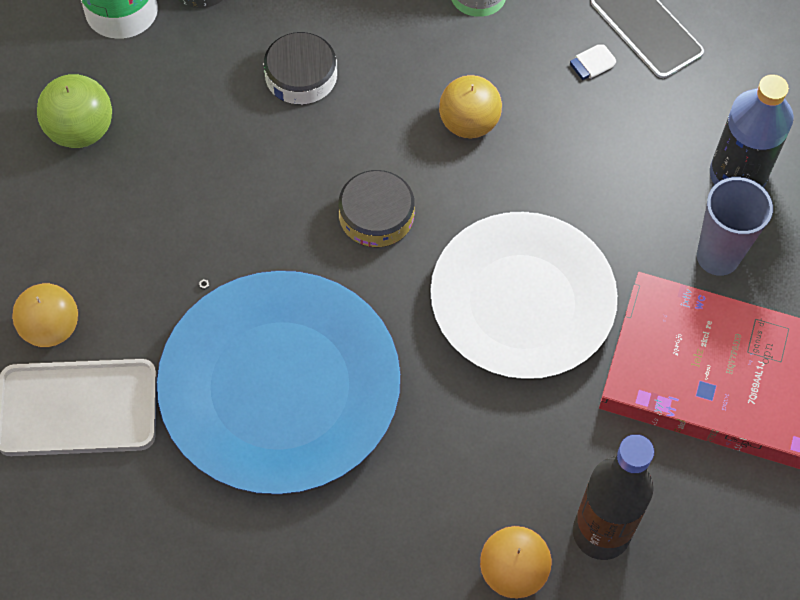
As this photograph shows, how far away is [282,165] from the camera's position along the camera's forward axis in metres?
1.713

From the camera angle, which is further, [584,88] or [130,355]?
[584,88]

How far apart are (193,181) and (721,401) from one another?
0.640 m

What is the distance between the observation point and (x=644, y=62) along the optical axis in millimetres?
1783

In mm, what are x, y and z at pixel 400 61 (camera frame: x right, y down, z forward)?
(1, -286, 1781)

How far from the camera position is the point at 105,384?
1.584 metres

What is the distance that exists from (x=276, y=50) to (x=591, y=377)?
0.535 m

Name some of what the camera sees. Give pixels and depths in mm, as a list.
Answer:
- plate (278,382): 1586 mm

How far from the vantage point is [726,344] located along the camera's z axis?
1.583 meters

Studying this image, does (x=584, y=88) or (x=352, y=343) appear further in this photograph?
(x=584, y=88)

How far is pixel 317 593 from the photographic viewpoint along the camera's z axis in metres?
1.488

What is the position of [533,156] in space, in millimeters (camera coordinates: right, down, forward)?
(155, -166, 1723)

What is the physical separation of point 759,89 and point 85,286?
758 mm

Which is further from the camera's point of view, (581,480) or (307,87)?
(307,87)

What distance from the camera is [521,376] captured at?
5.154 feet

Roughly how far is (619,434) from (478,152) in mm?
377

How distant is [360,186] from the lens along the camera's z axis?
1.661 m

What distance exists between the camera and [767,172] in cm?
166.4
